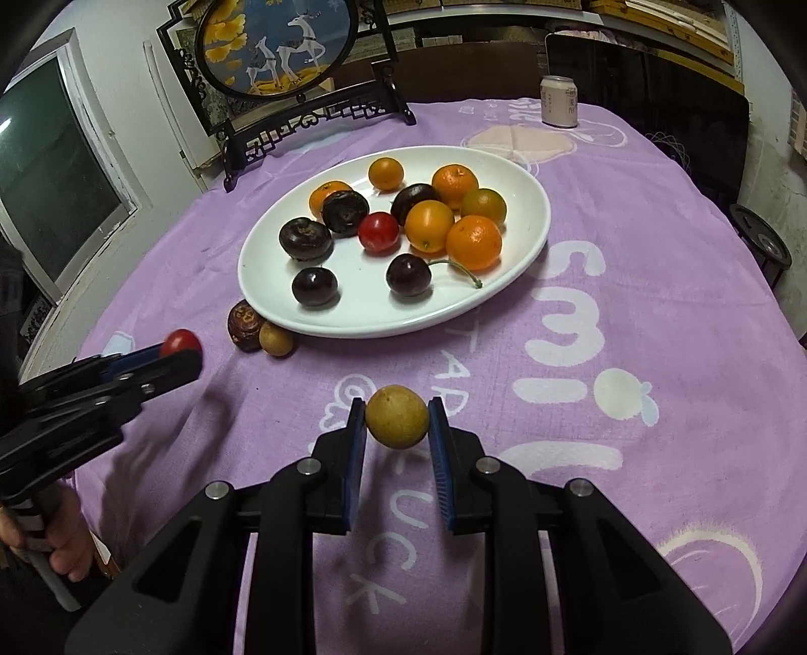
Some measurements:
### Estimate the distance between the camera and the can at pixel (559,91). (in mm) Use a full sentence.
Relative to the camera, the can at pixel (559,91) sits at a depth of 336 millimeters.

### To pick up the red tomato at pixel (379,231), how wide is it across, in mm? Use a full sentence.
The red tomato at pixel (379,231) is roughly 31 millimeters across.

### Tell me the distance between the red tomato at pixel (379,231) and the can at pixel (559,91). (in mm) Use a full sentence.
In the real scene, the red tomato at pixel (379,231) and the can at pixel (559,91) are separated by 424 millimeters, point to point.

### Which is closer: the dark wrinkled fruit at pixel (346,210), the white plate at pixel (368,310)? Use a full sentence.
For the dark wrinkled fruit at pixel (346,210) versus the white plate at pixel (368,310), closer to the camera is the white plate.

